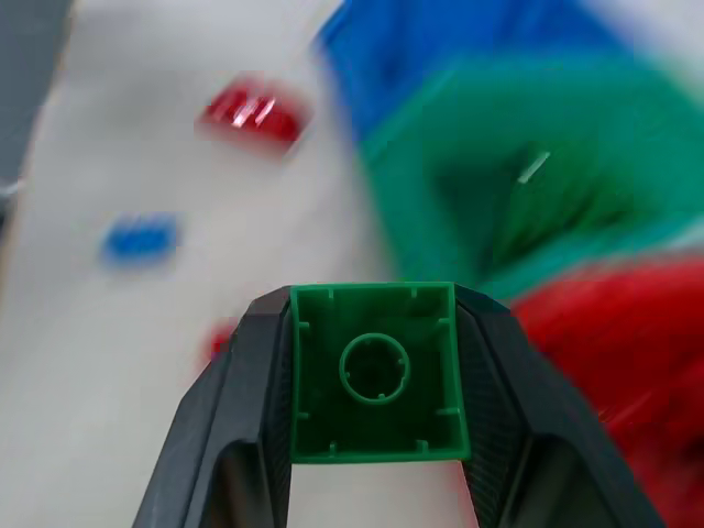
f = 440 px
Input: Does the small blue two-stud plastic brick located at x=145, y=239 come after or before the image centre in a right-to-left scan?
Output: after
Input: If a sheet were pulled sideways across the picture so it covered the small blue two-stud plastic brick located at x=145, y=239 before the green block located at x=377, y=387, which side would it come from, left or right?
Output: left
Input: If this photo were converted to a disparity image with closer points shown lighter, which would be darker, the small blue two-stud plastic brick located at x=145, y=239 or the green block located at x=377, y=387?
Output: the small blue two-stud plastic brick
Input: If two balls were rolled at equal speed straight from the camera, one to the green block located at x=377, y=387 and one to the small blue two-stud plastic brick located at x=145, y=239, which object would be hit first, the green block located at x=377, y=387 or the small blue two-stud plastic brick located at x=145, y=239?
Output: the green block
